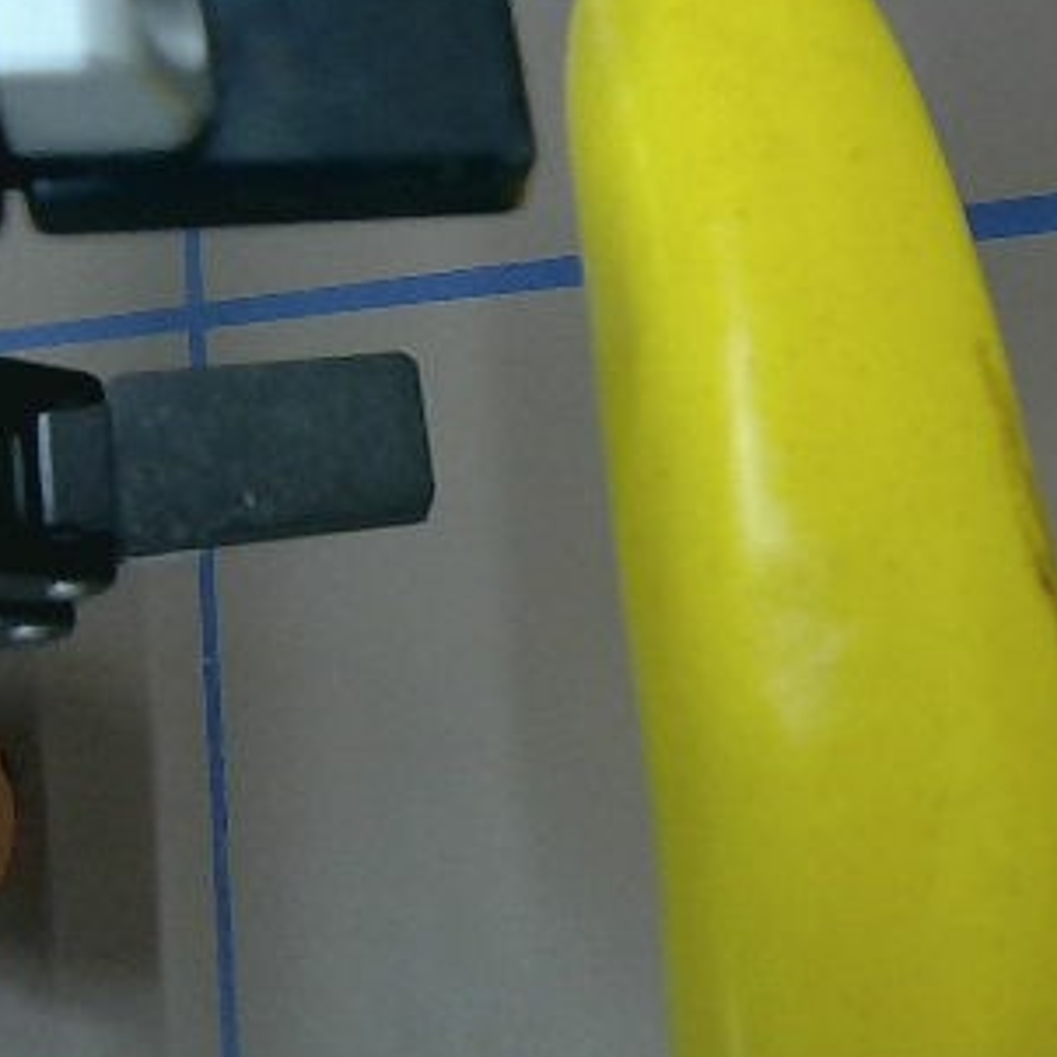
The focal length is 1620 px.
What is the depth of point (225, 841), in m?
0.645
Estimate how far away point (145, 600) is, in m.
0.672
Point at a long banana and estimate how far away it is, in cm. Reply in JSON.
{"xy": [897, 981], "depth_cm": 12.0}
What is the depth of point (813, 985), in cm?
12.1
